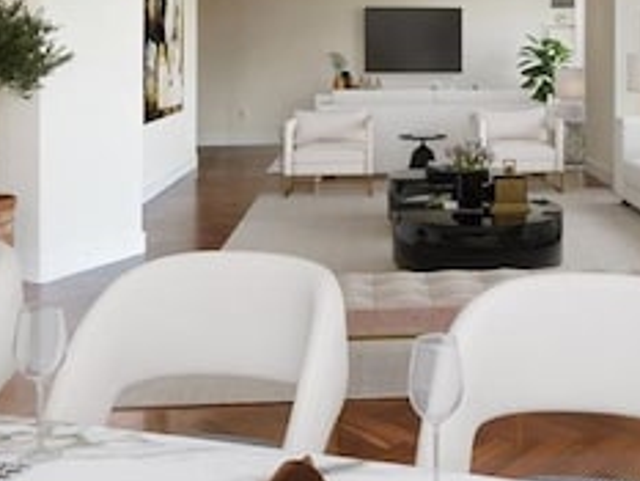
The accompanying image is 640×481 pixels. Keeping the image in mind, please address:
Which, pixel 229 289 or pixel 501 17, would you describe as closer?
pixel 229 289

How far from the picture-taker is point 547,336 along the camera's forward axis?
175 centimetres

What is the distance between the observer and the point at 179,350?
1962 millimetres

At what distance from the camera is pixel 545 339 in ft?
5.74

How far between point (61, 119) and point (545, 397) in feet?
16.2

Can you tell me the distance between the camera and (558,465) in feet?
10.8

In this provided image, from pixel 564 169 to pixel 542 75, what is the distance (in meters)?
3.49

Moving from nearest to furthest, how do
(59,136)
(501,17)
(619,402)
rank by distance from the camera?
(619,402) < (59,136) < (501,17)

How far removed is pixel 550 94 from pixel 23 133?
7.92 meters

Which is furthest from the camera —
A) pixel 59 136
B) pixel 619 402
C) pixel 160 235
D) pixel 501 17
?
pixel 501 17

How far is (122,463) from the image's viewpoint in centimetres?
146

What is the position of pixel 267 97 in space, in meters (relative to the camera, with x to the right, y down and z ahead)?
(-0.68, -1.88, 14.10)

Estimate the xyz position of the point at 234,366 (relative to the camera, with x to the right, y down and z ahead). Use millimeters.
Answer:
(-148, 220, 1945)

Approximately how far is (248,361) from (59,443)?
1.54 ft

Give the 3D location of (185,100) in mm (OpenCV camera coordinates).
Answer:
(-1379, -1454, 11143)

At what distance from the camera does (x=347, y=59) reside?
14034mm

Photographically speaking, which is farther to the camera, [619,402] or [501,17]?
[501,17]

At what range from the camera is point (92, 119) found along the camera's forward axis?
643 cm

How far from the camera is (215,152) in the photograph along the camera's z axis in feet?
43.3

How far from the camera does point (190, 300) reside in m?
1.97

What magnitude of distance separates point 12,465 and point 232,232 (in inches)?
241

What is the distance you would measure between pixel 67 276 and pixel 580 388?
496 centimetres
